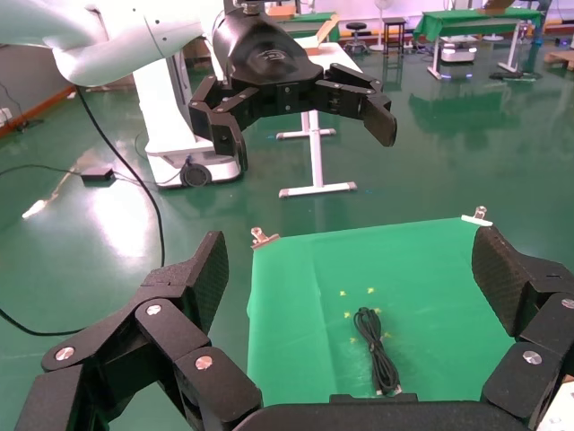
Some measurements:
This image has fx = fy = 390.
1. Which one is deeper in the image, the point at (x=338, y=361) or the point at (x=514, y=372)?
The point at (x=338, y=361), it's more distant.
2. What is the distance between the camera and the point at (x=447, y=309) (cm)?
About 74.6cm from the camera.
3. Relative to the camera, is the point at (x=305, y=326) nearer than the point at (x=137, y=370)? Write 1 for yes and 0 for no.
0
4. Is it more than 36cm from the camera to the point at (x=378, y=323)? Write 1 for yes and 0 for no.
1
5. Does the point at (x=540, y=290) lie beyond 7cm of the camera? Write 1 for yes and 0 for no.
1
